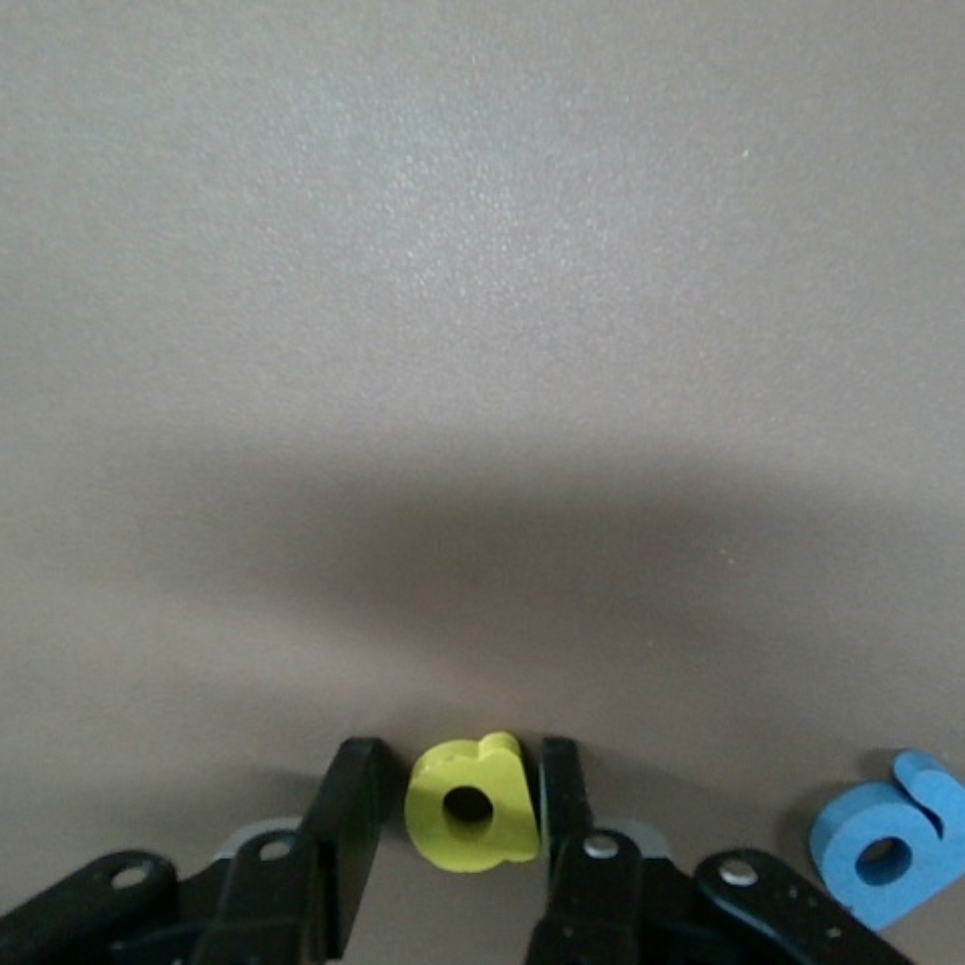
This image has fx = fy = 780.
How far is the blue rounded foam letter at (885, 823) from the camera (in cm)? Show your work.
True span ≈ 2.5 cm
Endpoints: (859, 785), (935, 894)
Span in pixels = √((935 − 859)² + (894 − 785)²) = 133 px
Depth = focal length × true span / span in pixels = 780 × 2.5 / 133 = 14.7 cm
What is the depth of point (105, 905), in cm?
10.2
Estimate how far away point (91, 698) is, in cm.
15.4
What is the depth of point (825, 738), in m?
0.155
